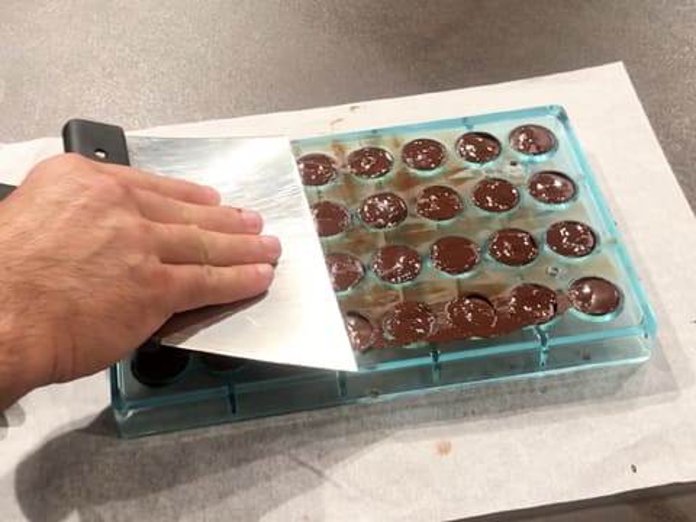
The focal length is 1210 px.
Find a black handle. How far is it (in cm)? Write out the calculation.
Location: (96, 141)
Endpoints: (63, 129), (126, 151)
Apparent size = sqrt((126 - 63)^2 + (151 - 129)^2) = 67 px
Real size ≈ 3.2 cm
Depth = focal length * real size / apparent size = 1210 * 3.2 / 67 = 57.8 cm
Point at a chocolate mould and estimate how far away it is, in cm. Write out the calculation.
Location: (429, 289)
Endpoints: (116, 415), (608, 210)
Apparent size = sqrt((608 - 116)^2 + (415 - 210)^2) = 533 px
Real size ≈ 26.0 cm
Depth = focal length * real size / apparent size = 1210 * 26.0 / 533 = 59.0 cm
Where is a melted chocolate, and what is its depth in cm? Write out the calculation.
Location: (514, 247)
Endpoints: (489, 244), (538, 250)
Apparent size = sqrt((538 - 489)^2 + (250 - 244)^2) = 49 px
Real size ≈ 2.5 cm
Depth = focal length * real size / apparent size = 1210 * 2.5 / 49 = 61.7 cm
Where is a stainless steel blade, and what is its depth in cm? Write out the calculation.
Location: (296, 273)
Endpoints: (209, 139), (308, 366)
Apparent size = sqrt((308 - 209)^2 + (366 - 139)^2) = 248 px
Real size ≈ 11.5 cm
Depth = focal length * real size / apparent size = 1210 * 11.5 / 248 = 56.1 cm
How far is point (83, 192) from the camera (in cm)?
52.0
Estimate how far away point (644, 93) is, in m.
0.714
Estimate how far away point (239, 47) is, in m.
0.768
